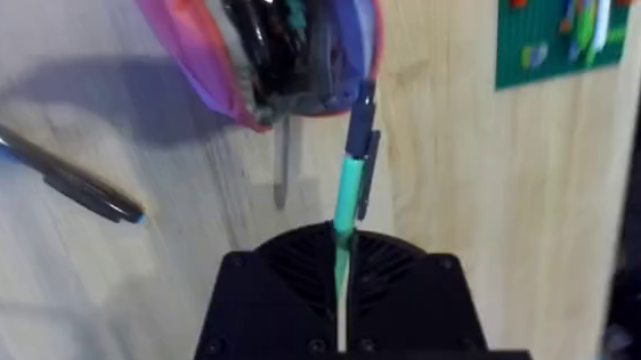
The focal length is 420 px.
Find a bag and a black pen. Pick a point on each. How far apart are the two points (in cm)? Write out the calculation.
Bag: at (278, 57), depth ~ 23.8 cm
Black pen: at (96, 195), depth ~ 24.6 cm
Difference in the image plane ~ 13.4 cm
Depth difference = 24.6 - 23.8 = 0.8 cm
Total distance = sqrt(difference in the image plane**2 + depth difference**2) = sqrt(13.4**2 + 0.8**2) = 13.4 cm
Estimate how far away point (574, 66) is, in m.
0.388
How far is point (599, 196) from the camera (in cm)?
47.7
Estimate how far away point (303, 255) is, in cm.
16.8
